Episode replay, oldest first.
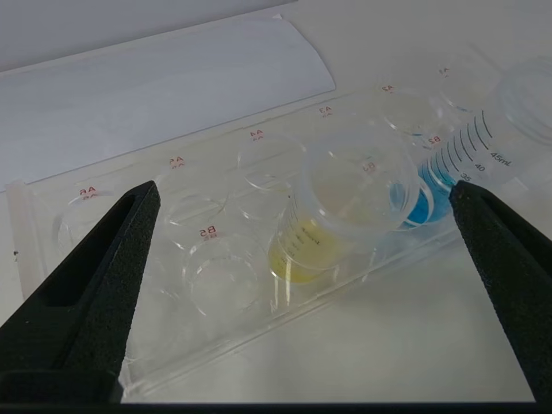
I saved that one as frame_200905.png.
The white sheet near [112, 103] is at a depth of 0.26 m.
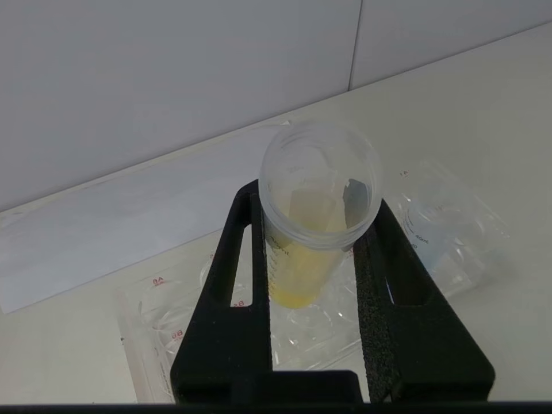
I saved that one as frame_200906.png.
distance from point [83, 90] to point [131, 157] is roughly 0.08 m
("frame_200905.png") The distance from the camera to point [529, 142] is 0.12 m.
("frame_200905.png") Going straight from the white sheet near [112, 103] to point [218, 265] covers 0.15 m.
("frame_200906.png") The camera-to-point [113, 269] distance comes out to 0.31 m.
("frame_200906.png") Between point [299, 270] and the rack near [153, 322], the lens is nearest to point [299, 270].
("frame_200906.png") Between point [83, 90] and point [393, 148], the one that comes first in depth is point [83, 90].
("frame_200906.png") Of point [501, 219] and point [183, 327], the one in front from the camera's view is point [183, 327].
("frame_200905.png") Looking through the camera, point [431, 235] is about 0.23 m away.
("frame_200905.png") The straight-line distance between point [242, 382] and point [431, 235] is 0.14 m.
